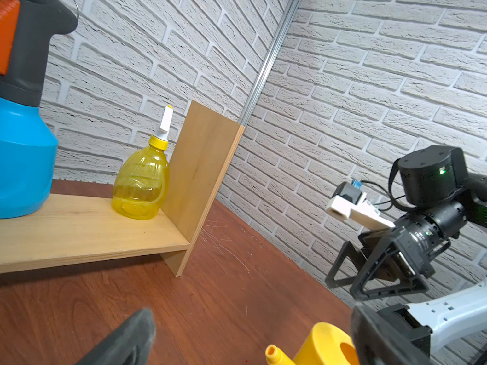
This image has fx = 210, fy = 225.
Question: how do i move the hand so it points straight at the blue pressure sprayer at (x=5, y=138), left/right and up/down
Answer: Translate 24.8 centimetres left and 4.0 centimetres up.

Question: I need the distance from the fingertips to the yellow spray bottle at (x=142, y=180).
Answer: Roughly 31.6 centimetres.

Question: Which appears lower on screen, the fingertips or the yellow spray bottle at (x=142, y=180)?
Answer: The fingertips are lower in the photo.

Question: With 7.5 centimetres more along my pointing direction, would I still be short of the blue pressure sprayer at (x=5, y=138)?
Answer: Yes

